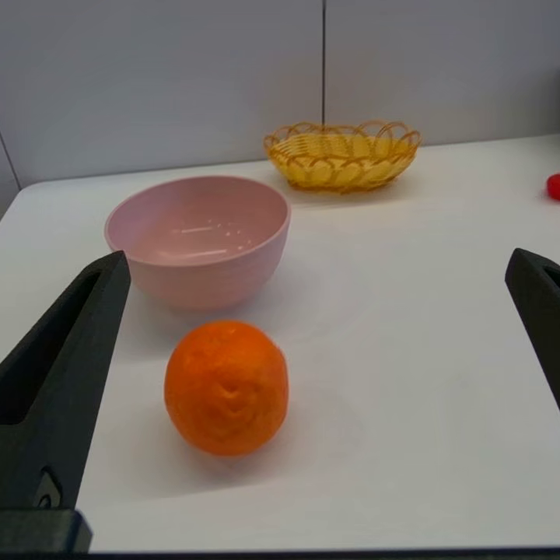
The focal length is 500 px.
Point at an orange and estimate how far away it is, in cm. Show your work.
Position in the image: (226, 370)
Edge pixels: (226, 320), (226, 455)
Apparent span = 455 - 320 = 135 px
True span: about 7.7 cm
Distance from the camera = focal length * true span / apparent span = 500 * 7.7 / 135 = 28.5 cm
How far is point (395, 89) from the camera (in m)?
0.65
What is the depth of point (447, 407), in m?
0.33
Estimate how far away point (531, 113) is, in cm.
69.7
